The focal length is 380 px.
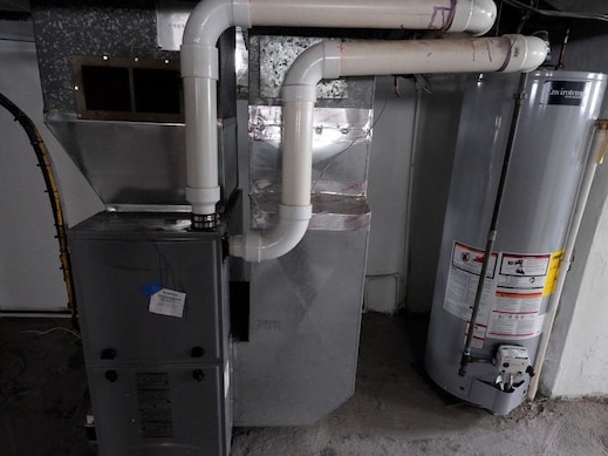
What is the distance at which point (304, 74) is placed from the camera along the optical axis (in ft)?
3.61

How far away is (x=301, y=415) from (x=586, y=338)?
1346 millimetres

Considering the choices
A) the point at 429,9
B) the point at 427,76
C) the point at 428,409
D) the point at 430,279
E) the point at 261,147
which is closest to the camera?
the point at 429,9

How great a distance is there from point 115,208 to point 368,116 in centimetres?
97

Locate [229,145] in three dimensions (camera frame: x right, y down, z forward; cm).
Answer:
(-29, -32, 146)

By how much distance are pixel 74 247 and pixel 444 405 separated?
1719mm

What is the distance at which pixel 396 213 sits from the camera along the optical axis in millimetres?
2408

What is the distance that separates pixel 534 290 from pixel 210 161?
1.40 metres

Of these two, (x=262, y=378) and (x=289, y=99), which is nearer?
(x=289, y=99)

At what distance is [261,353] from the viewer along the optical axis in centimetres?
147

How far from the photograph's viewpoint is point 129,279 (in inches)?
46.6

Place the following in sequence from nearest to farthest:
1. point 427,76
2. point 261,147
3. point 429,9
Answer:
point 429,9 → point 261,147 → point 427,76

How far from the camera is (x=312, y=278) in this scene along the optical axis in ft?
4.49

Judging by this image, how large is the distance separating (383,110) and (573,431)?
1.84 m

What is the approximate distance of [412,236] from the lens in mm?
2455

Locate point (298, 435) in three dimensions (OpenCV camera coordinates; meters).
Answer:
(-0.03, 0.91, 1.62)

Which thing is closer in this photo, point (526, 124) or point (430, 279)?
point (526, 124)

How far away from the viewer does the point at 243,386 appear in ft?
4.98

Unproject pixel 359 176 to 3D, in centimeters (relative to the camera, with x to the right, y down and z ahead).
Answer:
(20, -19, 138)

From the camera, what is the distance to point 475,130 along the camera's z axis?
1.56 m

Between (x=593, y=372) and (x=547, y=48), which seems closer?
(x=547, y=48)

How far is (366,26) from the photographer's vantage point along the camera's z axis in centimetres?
110

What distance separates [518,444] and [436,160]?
154 cm
